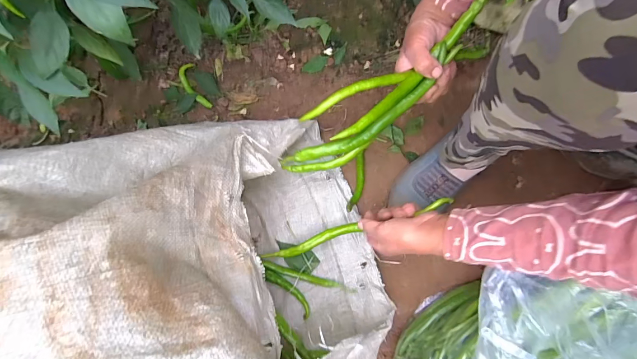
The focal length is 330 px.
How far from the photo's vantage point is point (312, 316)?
0.494 m

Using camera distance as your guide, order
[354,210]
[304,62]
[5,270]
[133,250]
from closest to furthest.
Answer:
[5,270]
[133,250]
[354,210]
[304,62]

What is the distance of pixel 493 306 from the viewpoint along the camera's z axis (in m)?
0.345

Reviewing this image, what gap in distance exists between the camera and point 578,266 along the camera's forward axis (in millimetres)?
283

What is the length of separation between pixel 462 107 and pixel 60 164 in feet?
2.011

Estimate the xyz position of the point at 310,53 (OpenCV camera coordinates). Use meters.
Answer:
(-0.017, -0.261, 0.672)

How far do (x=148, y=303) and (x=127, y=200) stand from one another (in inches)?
3.93

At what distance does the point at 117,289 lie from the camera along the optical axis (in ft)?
0.916

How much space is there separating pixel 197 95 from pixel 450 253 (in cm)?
54.2

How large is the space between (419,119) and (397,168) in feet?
0.346

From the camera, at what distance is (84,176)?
0.377 m

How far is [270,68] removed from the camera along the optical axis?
26.43 inches

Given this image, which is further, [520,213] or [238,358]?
[520,213]

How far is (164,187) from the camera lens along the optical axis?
35.0 cm

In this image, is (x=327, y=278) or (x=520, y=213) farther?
(x=327, y=278)

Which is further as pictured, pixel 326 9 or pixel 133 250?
pixel 326 9

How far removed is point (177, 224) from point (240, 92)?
348 millimetres

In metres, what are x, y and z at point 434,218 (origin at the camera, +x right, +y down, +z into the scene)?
(0.137, 0.046, 0.385)

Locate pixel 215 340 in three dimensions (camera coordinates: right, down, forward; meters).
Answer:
(-0.091, 0.143, 0.290)

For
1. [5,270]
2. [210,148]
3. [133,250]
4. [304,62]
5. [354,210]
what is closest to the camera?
[5,270]

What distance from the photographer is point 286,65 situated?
670mm

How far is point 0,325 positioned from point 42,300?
2.7 centimetres

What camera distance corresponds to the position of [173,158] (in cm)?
44.3
